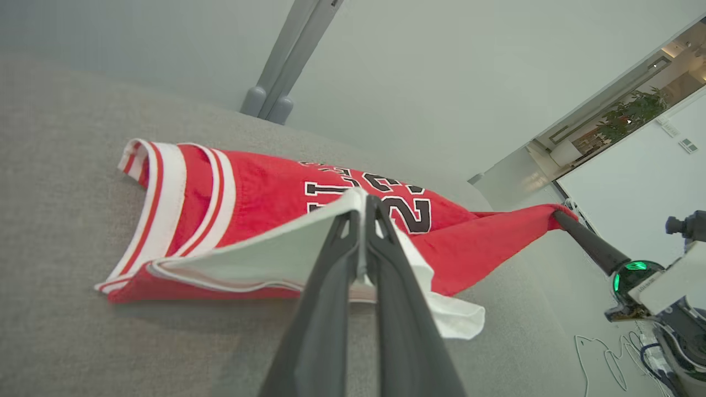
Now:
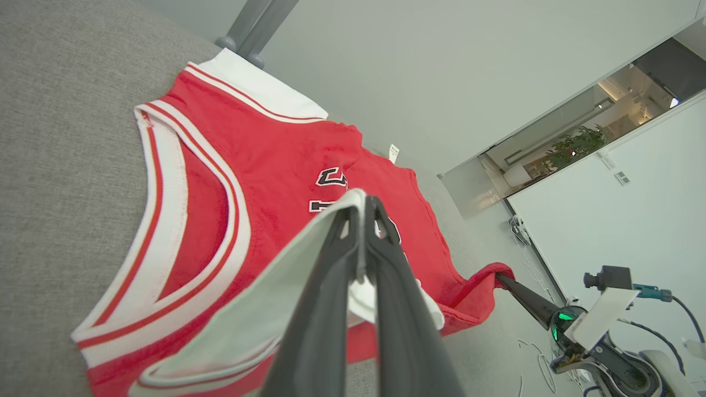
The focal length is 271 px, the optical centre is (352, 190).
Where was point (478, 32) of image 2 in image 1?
[505, 34]
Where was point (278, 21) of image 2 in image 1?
[301, 64]
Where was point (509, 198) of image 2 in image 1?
[560, 180]
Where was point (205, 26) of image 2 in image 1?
[236, 80]
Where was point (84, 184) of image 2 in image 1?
[173, 314]
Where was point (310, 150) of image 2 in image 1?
hidden
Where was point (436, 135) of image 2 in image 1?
[470, 138]
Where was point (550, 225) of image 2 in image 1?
[608, 205]
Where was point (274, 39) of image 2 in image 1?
[299, 79]
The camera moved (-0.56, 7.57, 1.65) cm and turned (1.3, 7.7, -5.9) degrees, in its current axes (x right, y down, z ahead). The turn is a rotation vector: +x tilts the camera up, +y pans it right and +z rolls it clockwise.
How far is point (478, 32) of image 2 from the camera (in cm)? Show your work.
In image 1: (505, 34)
Lens distortion: small
Corrected for the turn = (505, 34) rotated by (-1.3, -7.7, 5.9) degrees = (472, 65)
Disparity in y = 65 − 32 = 33 px
Pixels from centre = 65 − 190 = -125 px
Depth = (focal length × move down − pixels from centre × move ahead) ÷ disparity = (271 × 7.57 − (-125) × 1.65) ÷ 33 = (2051.47 − (-206.25)) ÷ 33 = 2257.72 ÷ 33 = 68.4 cm
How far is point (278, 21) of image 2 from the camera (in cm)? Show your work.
In image 1: (301, 64)
Lens distortion: small
Corrected for the turn = (301, 64) rotated by (-1.3, -7.7, 5.9) degrees = (276, 61)
Disparity in y = 61 − 21 = 40 px
Pixels from centre = 61 − 190 = -129 px
Depth = (focal length × move down − pixels from centre × move ahead) ÷ disparity = (271 × 7.57 − (-129) × 1.65) ÷ 40 = (2051.47 − (-212.85)) ÷ 40 = 2264.32 ÷ 40 = 56.6 cm
